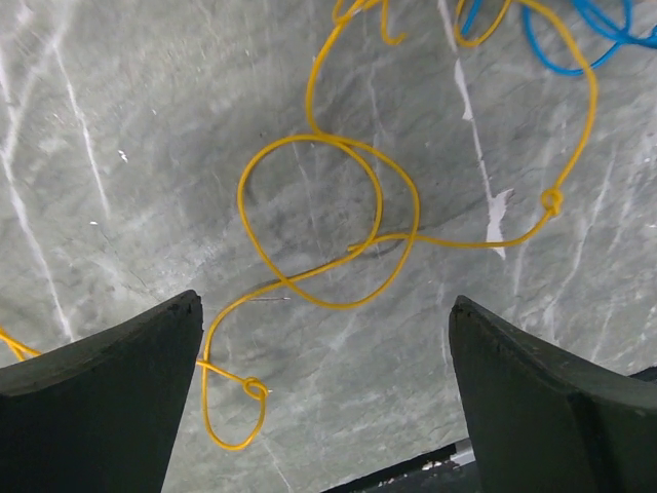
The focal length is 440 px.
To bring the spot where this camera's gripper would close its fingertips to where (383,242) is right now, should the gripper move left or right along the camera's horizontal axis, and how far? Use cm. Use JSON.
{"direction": "right", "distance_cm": 2.4}

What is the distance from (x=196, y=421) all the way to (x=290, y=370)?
0.054 meters

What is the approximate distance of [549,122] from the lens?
0.566 feet

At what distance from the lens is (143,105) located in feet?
0.509

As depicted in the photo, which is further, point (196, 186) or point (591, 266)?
point (591, 266)

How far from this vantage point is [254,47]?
0.496 ft

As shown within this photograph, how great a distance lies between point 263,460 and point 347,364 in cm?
7.4

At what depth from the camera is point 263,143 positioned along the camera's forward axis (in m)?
0.165

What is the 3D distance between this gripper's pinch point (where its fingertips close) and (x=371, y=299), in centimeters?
5.3

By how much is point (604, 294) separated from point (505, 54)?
5.01 inches

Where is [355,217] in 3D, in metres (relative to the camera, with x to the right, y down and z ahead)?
(0.011, -0.012, 0.181)

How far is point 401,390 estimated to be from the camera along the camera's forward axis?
0.729ft

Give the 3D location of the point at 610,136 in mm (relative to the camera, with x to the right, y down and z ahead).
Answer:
(116, -45, 177)

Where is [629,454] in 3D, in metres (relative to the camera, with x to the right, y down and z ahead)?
(0.039, 0.027, 0.055)

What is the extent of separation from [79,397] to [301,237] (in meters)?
0.111

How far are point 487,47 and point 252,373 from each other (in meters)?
0.168

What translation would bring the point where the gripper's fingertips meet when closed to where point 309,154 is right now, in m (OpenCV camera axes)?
(-0.006, -0.053, 0.019)

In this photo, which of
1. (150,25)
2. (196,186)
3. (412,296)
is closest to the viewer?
(150,25)

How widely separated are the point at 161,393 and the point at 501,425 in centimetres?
8.4

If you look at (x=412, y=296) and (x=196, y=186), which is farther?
(x=412, y=296)

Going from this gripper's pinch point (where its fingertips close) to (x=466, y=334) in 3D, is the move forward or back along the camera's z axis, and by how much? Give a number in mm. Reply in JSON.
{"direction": "back", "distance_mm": 24}

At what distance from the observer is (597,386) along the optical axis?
0.073 m

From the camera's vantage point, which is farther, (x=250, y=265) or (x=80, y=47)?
(x=250, y=265)

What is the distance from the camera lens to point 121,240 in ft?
0.573

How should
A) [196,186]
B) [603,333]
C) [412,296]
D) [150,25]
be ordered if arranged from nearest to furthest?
[150,25] → [196,186] → [412,296] → [603,333]

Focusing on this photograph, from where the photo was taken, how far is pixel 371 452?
0.239 m

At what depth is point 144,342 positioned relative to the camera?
0.106 meters
